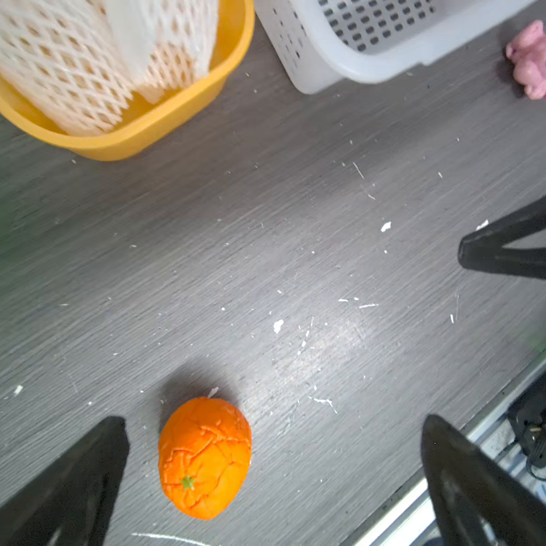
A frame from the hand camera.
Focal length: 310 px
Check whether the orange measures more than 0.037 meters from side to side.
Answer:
yes
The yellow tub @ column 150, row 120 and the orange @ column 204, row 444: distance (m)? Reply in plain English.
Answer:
The 3D distance between the yellow tub @ column 150, row 120 and the orange @ column 204, row 444 comes to 0.18 meters.
